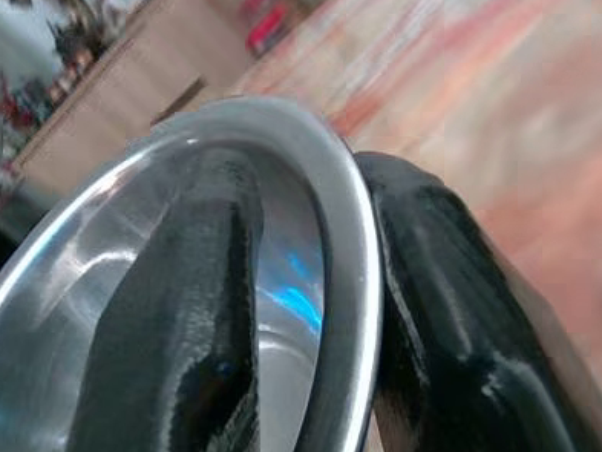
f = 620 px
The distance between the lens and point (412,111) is 412 mm.
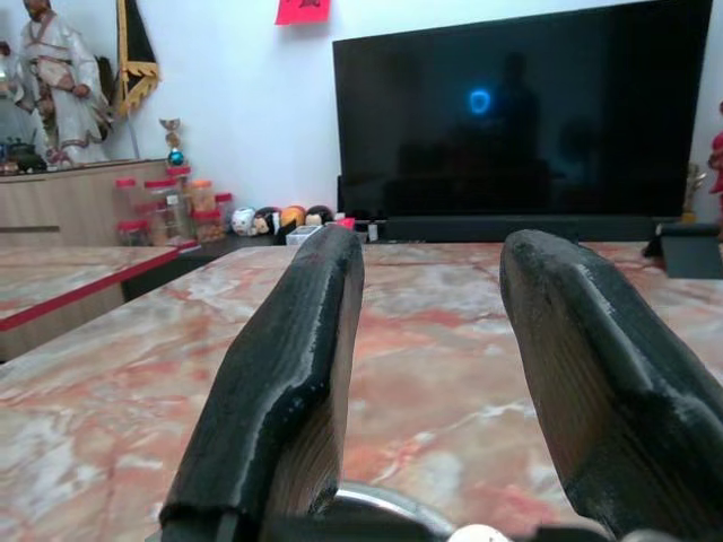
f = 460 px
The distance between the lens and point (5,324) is 666 mm.
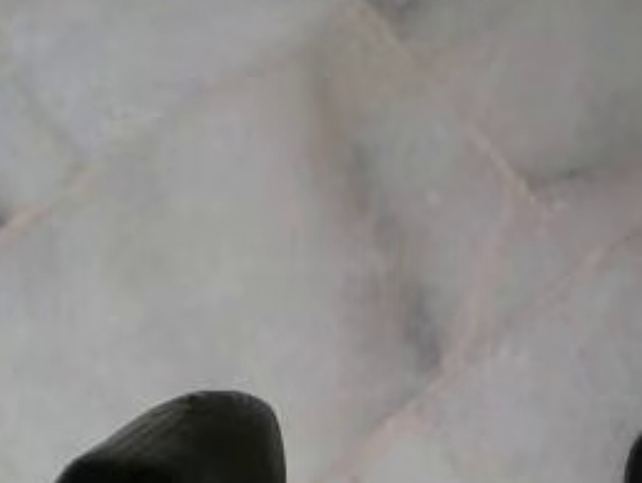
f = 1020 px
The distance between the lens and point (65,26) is 805 mm.
